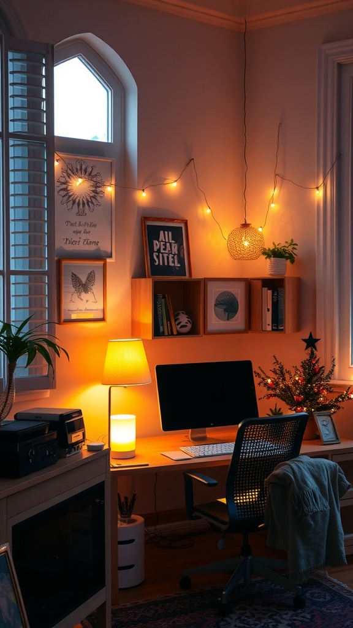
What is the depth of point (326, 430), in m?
3.715
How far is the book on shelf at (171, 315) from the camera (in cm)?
384.8
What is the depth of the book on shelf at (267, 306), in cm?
408.2
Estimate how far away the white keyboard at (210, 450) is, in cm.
351.0
